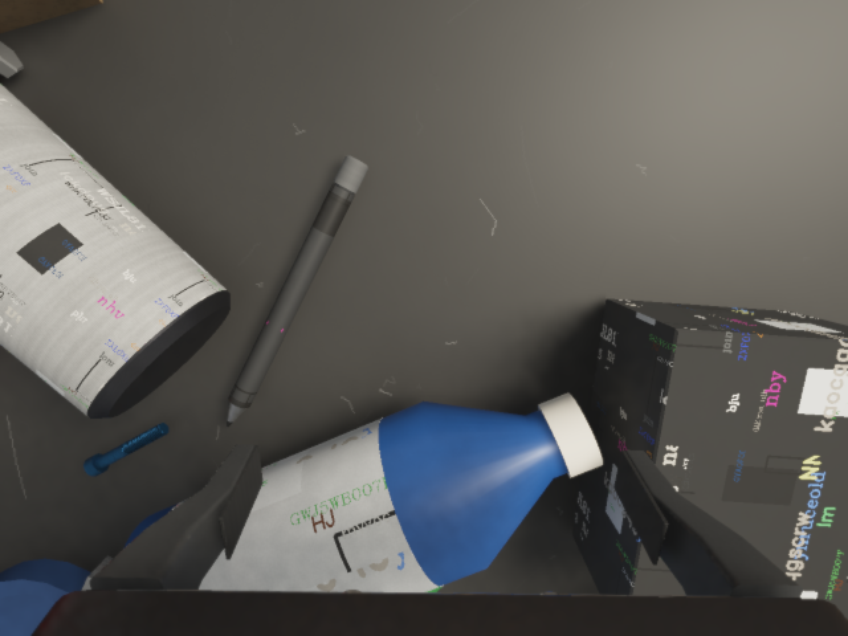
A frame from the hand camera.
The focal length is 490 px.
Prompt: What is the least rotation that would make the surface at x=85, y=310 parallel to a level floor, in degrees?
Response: 20°.

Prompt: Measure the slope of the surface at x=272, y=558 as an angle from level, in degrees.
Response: 26°.

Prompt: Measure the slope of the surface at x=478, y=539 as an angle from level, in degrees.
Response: 33°.

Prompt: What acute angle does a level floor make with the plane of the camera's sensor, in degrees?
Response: 11°.

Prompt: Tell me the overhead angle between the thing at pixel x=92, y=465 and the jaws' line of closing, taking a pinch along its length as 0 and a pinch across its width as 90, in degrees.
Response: 30°.

